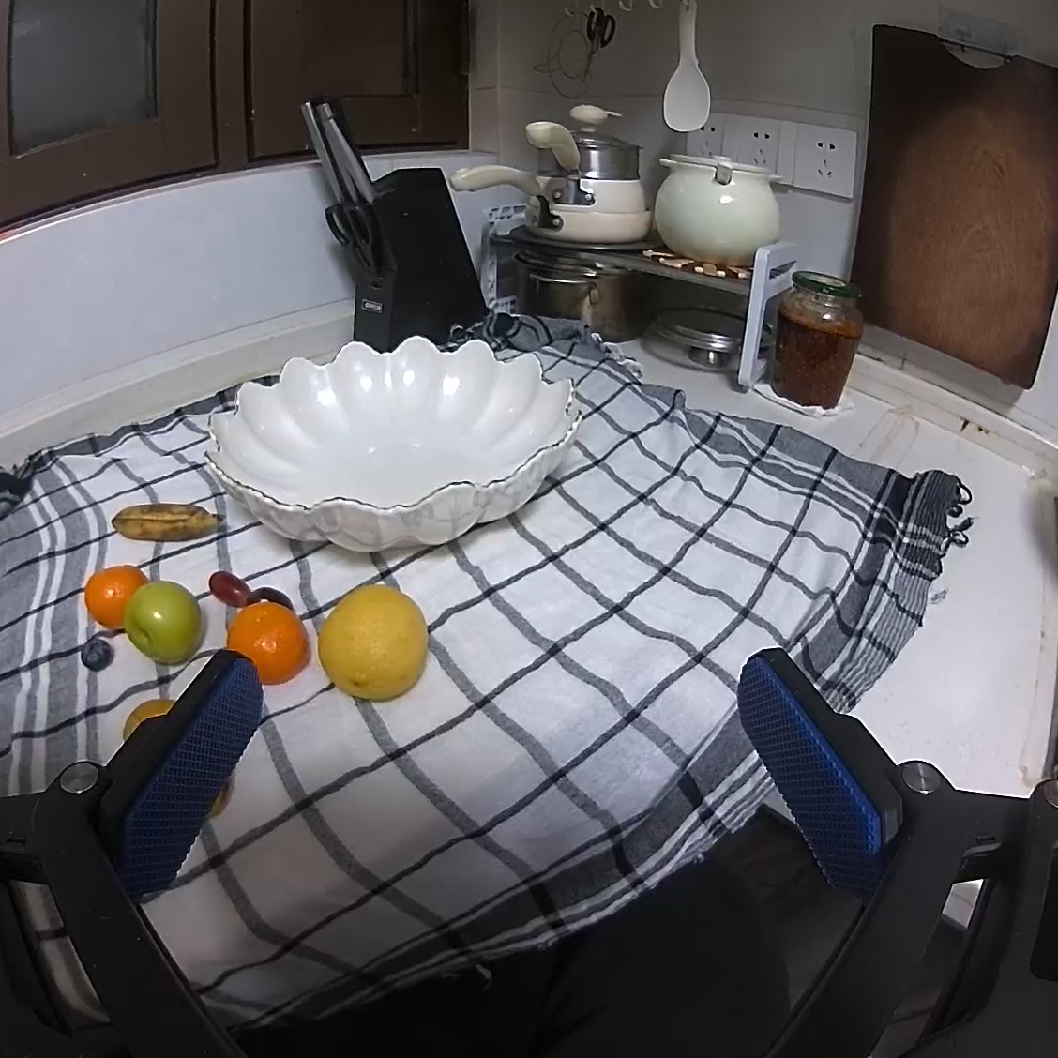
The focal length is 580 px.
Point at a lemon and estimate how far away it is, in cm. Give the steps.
Position in the image: (373, 641)
Endpoints: (330, 614), (420, 674)
Size in the image = √((420 − 330)² + (674 − 614)²) = 108 px
Physical size ≈ 5.3 cm
Distance = focal length × physical size / size in the image = 580 × 5.3 / 108 = 28.5 cm
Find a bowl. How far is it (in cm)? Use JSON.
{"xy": [368, 450], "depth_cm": 49.8}
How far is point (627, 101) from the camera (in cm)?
66.9
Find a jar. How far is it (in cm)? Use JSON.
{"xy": [821, 323], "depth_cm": 53.8}
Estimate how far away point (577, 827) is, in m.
0.247
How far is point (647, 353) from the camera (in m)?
0.730
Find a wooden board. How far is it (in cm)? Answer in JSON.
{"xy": [920, 238], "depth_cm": 49.7}
